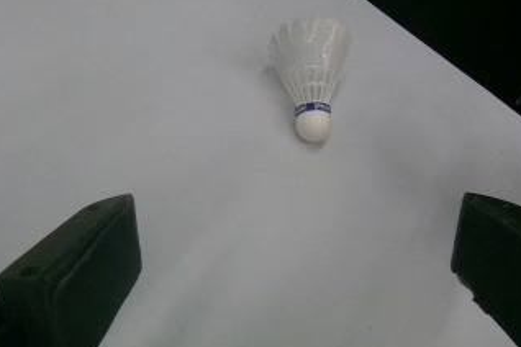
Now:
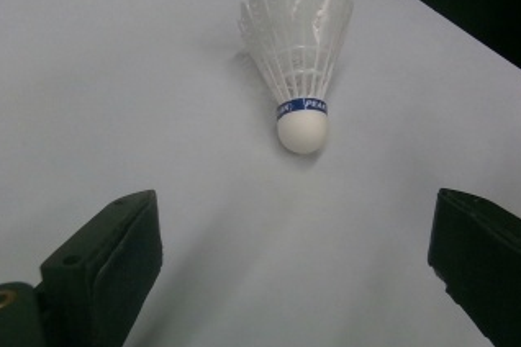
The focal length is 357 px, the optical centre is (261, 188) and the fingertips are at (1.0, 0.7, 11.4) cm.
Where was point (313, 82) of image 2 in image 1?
[322, 91]
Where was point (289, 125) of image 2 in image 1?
[303, 120]
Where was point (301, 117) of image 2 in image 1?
[312, 115]
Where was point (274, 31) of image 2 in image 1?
[295, 55]
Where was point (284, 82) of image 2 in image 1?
[301, 90]
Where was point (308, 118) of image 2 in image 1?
[317, 116]
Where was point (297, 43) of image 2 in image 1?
[311, 63]
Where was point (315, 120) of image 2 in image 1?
[322, 117]
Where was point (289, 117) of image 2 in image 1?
[303, 115]
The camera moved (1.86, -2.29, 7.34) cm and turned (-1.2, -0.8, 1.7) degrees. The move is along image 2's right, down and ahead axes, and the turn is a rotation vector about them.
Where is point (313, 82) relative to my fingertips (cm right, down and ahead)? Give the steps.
Match in image 1: (322, 91)
Lens distortion: small
Without the rotation = (322, 91) rotated by (1.2, 0.8, -1.7) degrees = (324, 81)
Shift in x = 324 - 313 = 11 px
Pixels from centre = 324 - 261 = 63 px
Depth = (focal length * move right - pixels from centre * move ahead) / shift = (357 * 1.86 - 63 * 7.34) / 11 = (664.02 - 462.42) / 11 = 201.6 / 11 = 18.3 cm
Right of the camera = (x - centre x) * depth / focal length = (313 - 261) * 18.3 / 357 = 2.7 cm
Down from the camera = (y - centre y) * depth / focal length = (82 - 188) * 18.3 / 357 = -5.4 cm
Offset = (right, down, depth) - fingertips = (2.7, -5.4, 18.3) - (1.0, 0.7, 11.4) = (1.7, -6.1, 6.9) cm
Would closing now pinch that exact spot? no
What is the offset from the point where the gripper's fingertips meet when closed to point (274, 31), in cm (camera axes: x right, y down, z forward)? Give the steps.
Match in image 1: (295, 55)
Lens distortion: small
Without the rotation = (295, 55) rotated by (1.2, 0.8, -1.7) degrees = (296, 45)
Shift in x = 296 - 274 = 22 px
Pixels from centre = 296 - 261 = 35 px
Depth = (focal length * move right - pixels from centre * move ahead) / shift = (357 * 1.86 - 35 * 7.34) / 22 = (664.02 - 256.9) / 22 = 407.12 / 22 = 18.5 cm
Right of the camera = (x - centre x) * depth / focal length = (274 - 261) * 18.5 / 357 = 0.7 cm
Down from the camera = (y - centre y) * depth / focal length = (31 - 188) * 18.5 / 357 = -8.1 cm
Offset = (right, down, depth) - fingertips = (0.7, -8.1, 18.5) - (1.0, 0.7, 11.4) = (-0.3, -8.8, 7.1) cm
Would closing now pinch that exact spot? no
